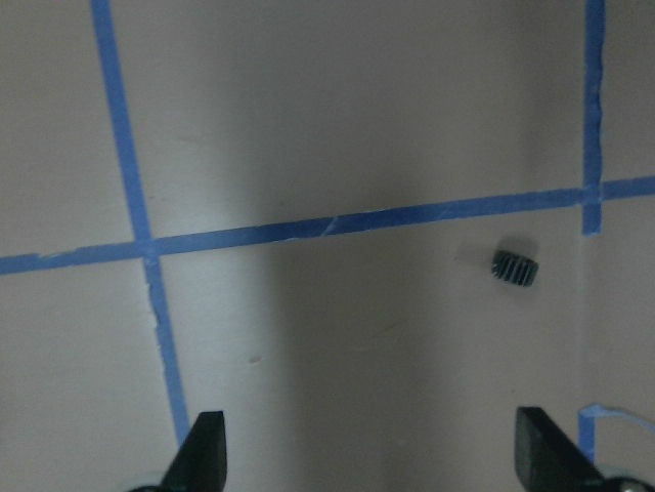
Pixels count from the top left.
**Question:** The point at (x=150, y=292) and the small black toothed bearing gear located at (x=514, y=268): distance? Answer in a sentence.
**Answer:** The point at (x=150, y=292) and the small black toothed bearing gear located at (x=514, y=268) sit about 0.203 metres from each other.

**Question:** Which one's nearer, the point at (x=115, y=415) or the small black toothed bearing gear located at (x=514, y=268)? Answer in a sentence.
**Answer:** Between the point at (x=115, y=415) and the small black toothed bearing gear located at (x=514, y=268), the one closer to the camera is the small black toothed bearing gear located at (x=514, y=268).

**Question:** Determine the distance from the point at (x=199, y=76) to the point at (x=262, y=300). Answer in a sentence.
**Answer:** Going straight from the point at (x=199, y=76) to the point at (x=262, y=300) covers 0.125 metres.

